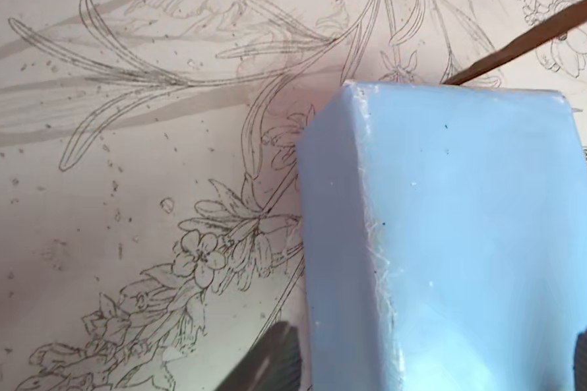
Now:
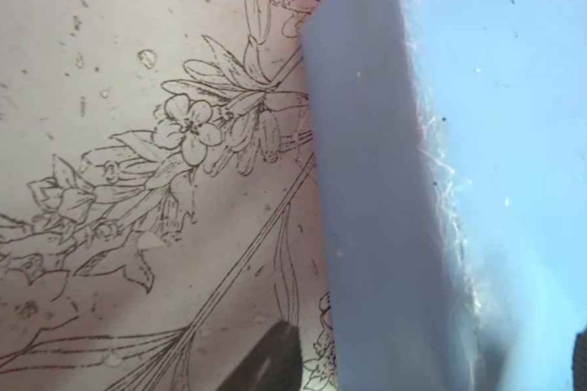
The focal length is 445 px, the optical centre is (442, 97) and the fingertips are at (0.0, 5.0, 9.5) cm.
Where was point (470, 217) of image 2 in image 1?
[402, 296]
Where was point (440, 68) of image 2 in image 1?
[385, 186]
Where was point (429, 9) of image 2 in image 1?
[377, 141]
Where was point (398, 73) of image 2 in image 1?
[353, 191]
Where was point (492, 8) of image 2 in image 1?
[432, 134]
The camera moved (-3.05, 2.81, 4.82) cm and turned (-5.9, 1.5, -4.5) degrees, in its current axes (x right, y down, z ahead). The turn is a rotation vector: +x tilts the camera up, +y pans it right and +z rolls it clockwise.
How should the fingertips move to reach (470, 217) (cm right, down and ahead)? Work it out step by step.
Match in image 1: (402, 296)
Lens distortion: small
Without the rotation = (402, 296) rotated by (5.9, -1.5, 4.5) degrees = (379, 240)
Disparity in x = 379 − 470 = -91 px
Pixels from centre = 379 − 442 = -63 px
Depth = (focal length × move right − pixels from centre × move ahead) / disparity = (445 × (-3.05) − (-63) × 4.82) / (-91) = (-1357.25 − (-303.66)) / (-91) = -1053.59 / (-91) = 11.6 cm
Right of the camera ≈ 0.7 cm
Down from the camera ≈ 2.9 cm
Offset = (right, down, depth) − fingertips = (0.7, 2.9, 11.6) − (0.0, 5.0, 9.5) = (0.7, -2.1, 2.1) cm
If I closed now, would that point be between the fingertips? no
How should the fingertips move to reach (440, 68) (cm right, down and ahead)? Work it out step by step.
Match in image 1: (385, 186)
Lens distortion: small, but non-square pixels can throw off triangulation
Depth ≈ 12.3 cm
Right of the camera = (x − centre x) × depth / focal length = (440 − 442) × 12.3 / 445 = -0.1 cm
Down from the camera = (y − centre y) × depth / focal length = (68 − 97) × 12.3 / 445 = -0.8 cm
Offset = (right, down, depth) − fingertips = (-0.1, -0.8, 12.3) − (0.0, 5.0, 9.5) = (-0.1, -5.8, 2.8) cm
If I closed now, would that point be between the fingertips? no
